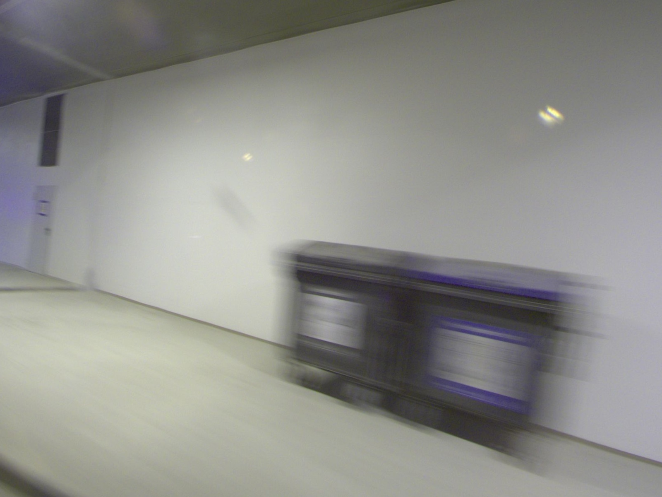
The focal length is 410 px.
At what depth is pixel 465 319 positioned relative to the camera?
10.9ft

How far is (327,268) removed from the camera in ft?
12.7

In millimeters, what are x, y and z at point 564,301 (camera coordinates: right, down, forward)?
(1683, 371, 2955)

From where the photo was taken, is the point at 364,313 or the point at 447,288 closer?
the point at 447,288

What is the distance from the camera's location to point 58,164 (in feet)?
31.2

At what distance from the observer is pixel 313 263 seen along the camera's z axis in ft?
12.9

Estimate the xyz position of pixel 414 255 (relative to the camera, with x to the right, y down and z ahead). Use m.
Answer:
(0.97, 0.08, 4.74)

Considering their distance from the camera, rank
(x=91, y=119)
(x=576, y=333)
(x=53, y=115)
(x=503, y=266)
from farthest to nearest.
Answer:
(x=53, y=115) > (x=91, y=119) > (x=503, y=266) > (x=576, y=333)

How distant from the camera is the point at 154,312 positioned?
276 inches

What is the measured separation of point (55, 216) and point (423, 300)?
30.8ft

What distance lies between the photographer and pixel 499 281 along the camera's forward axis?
3.26 metres

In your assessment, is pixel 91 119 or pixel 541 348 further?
pixel 91 119

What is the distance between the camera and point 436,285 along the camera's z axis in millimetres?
3437

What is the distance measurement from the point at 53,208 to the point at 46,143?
1.71 metres

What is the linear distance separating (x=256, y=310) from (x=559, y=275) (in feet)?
13.1

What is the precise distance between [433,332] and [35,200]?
10674mm

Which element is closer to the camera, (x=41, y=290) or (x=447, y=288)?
(x=447, y=288)

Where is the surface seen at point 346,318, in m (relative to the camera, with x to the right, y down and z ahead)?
(0.15, 0.62, 3.74)

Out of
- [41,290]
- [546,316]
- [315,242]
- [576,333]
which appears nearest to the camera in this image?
[546,316]

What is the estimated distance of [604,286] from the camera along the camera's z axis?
3.75 m

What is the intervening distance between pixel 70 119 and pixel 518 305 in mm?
10163

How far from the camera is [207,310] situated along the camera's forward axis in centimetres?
647

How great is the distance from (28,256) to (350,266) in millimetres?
9887
